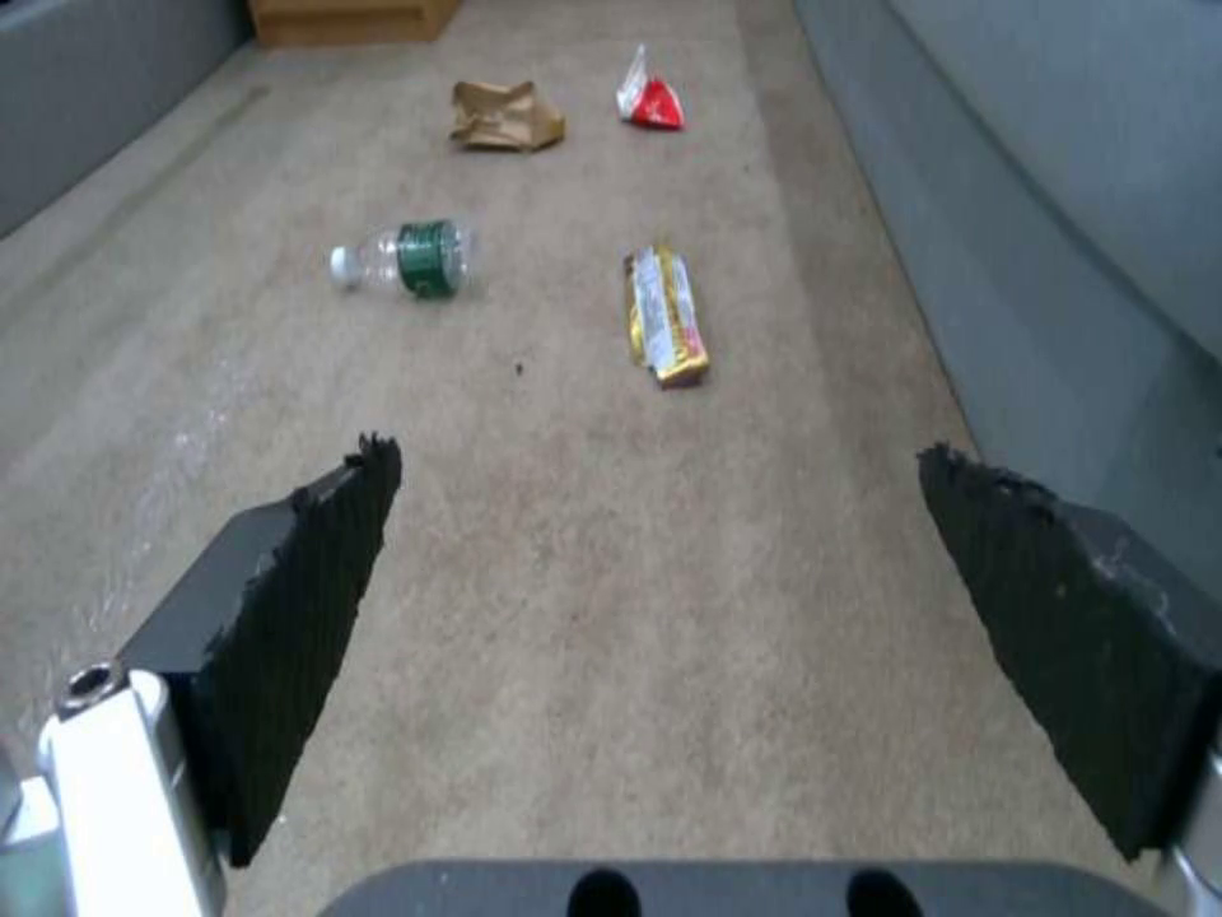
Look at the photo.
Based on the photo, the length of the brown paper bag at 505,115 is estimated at 170 mm.
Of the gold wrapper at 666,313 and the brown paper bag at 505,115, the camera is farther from the brown paper bag.
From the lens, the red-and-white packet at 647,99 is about 1013 mm away.
